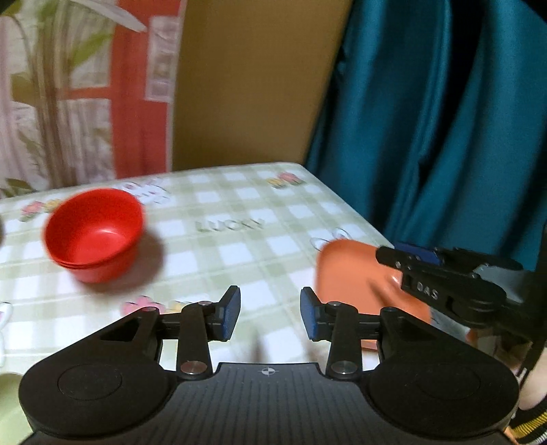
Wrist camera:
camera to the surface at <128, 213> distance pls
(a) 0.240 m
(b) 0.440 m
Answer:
(a) 0.240 m
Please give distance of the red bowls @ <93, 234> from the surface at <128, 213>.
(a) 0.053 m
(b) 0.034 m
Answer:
(a) 0.053 m
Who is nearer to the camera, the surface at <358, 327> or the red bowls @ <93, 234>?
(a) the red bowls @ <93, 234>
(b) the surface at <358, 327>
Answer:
(b) the surface at <358, 327>
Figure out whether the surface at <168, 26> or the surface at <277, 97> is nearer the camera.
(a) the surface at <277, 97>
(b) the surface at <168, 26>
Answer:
(b) the surface at <168, 26>
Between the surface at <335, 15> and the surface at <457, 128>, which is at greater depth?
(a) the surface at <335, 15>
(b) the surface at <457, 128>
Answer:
(a) the surface at <335, 15>
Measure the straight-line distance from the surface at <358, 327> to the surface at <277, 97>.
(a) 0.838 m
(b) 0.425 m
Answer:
(b) 0.425 m
